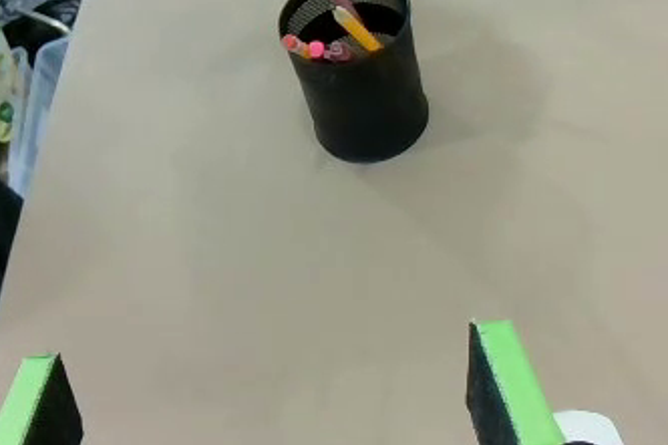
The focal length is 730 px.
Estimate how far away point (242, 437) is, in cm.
40.2
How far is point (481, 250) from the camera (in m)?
0.428
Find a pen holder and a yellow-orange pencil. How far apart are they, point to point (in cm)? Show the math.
Pen holder: pixel (369, 107), depth ≈ 44.4 cm
Yellow-orange pencil: pixel (343, 17), depth ≈ 41.7 cm
Gap across the image ≈ 5.4 cm
Depth gap = 44.4 - 41.7 = 2.7 cm
Distance = sqrt(gap across the image^2 + depth gap^2) = sqrt(5.4^2 + 2.7^2) = 6.0 cm
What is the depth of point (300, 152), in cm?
51.3
